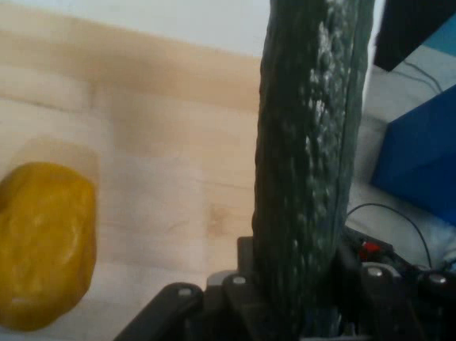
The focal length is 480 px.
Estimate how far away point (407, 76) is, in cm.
124.0
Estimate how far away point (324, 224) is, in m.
0.144
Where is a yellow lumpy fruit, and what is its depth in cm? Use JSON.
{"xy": [40, 246], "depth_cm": 25.6}
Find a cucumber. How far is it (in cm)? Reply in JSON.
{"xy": [309, 151], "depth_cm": 13.9}
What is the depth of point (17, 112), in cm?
31.1
